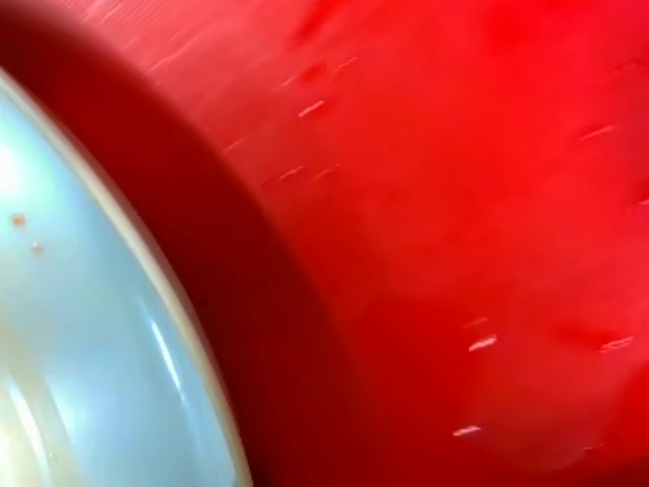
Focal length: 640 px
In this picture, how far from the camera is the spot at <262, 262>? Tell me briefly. Roughly 8.9 cm.
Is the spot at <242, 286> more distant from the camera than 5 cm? Yep
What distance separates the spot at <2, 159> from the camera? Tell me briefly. Estimated at 8.8 cm.
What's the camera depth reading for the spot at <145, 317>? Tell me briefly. Somewhere near 9.1 cm.
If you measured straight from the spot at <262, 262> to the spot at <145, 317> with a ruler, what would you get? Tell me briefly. Around 1.9 cm, point to point.
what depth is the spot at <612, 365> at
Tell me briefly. Roughly 8.5 cm.
